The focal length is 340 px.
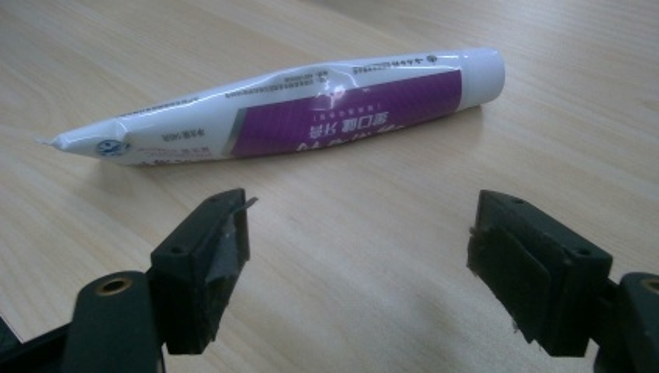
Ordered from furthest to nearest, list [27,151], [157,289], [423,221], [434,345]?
[27,151]
[423,221]
[434,345]
[157,289]

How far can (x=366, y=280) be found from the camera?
0.132 m

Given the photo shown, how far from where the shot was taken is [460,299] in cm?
12.7

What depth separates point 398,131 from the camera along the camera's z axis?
0.566 feet

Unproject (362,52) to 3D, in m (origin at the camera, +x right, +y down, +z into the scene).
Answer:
(0.022, -0.084, 0.209)

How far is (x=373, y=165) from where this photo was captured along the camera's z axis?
162 millimetres

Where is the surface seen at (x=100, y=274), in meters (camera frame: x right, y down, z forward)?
(-0.093, 0.035, 0.137)

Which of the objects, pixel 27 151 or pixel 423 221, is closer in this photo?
pixel 423 221

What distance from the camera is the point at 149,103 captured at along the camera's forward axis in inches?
7.52

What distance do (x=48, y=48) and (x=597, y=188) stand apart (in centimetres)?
32.9

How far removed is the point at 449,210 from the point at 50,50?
26.9 cm

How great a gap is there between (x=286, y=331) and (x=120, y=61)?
199 millimetres

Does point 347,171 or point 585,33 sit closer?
point 347,171

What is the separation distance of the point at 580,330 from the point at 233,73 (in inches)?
7.79

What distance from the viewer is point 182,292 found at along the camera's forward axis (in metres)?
0.065

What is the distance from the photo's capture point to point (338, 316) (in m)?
0.126

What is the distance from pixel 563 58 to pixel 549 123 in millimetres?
58

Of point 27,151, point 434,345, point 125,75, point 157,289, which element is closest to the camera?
point 157,289

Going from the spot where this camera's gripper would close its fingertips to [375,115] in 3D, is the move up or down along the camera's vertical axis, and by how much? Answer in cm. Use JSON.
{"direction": "up", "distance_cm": 4.1}

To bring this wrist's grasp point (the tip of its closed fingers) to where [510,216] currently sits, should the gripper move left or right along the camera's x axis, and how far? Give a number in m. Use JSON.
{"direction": "right", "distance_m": 0.035}

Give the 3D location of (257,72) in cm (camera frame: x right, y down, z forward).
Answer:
(-4.2, -6.9, 20.2)

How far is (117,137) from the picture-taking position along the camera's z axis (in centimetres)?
13.1

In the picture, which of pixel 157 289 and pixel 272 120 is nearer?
pixel 157 289

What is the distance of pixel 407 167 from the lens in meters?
0.161

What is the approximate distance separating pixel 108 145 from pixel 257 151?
0.192 ft

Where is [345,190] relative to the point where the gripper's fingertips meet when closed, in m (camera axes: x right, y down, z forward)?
(-0.001, -0.007, 0.042)

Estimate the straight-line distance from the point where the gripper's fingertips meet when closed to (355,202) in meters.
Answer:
0.039
